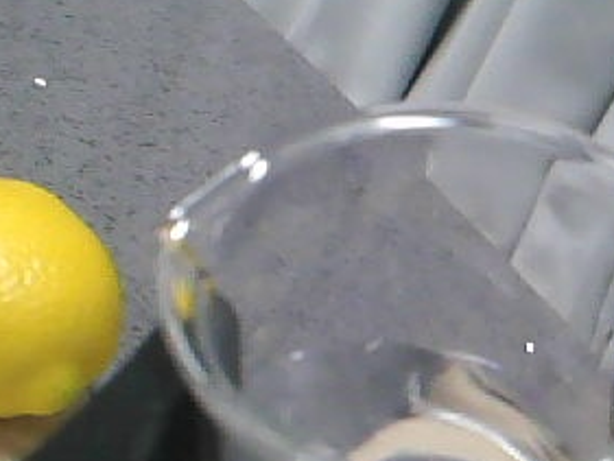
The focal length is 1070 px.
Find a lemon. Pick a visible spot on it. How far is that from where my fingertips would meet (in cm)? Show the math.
Where the fingertips would meet: pixel (447, 376), depth ≈ 11.7 cm
Lemon: pixel (3, 282), depth ≈ 32.1 cm
Forward = object depth − fingertip depth = 32.1 − 11.7 = 20.4 cm
Right of the fingertips ≈ -13.1 cm
Down from the fingertips ≈ 2.7 cm
Distance = √(forward² + right² + down²) = √(20.4² + (-13.1)² + 2.7²) = 24.4 cm
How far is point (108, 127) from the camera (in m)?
0.554
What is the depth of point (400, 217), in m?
0.114
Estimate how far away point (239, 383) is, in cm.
10.9
